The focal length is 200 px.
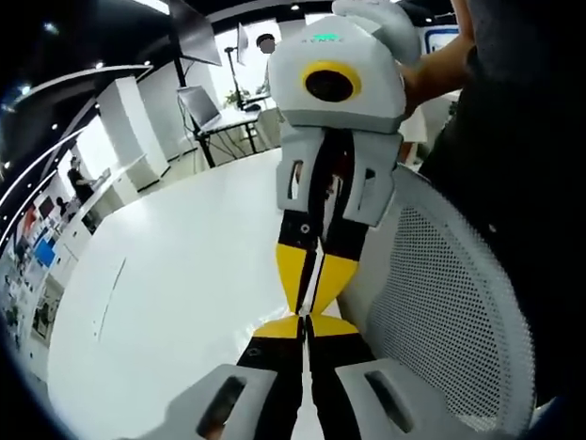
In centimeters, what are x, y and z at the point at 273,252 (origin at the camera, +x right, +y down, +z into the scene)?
(-3.6, 5.9, 36.0)

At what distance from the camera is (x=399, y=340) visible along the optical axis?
191 millimetres

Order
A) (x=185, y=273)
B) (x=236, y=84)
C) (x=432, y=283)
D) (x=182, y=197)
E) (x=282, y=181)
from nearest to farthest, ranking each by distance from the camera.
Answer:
(x=282, y=181) → (x=432, y=283) → (x=185, y=273) → (x=182, y=197) → (x=236, y=84)

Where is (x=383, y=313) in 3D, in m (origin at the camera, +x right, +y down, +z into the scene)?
(0.121, 0.127, 0.229)

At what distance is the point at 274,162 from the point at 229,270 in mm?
433

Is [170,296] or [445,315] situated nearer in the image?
[445,315]

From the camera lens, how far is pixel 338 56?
63mm

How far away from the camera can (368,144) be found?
11.3 cm

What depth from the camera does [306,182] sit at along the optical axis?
127 mm

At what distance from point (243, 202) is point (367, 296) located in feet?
1.25

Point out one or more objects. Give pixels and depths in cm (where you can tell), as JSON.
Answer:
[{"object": "white table", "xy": [172, 278], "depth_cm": 35.9}, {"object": "bag", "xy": [314, 274]}]

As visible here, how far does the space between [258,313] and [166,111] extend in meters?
5.09

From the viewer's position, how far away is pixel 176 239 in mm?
463

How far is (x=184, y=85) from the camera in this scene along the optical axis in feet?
2.29

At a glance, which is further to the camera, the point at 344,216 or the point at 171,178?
the point at 171,178

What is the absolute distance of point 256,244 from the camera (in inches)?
15.13

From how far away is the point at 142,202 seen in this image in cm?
75.9
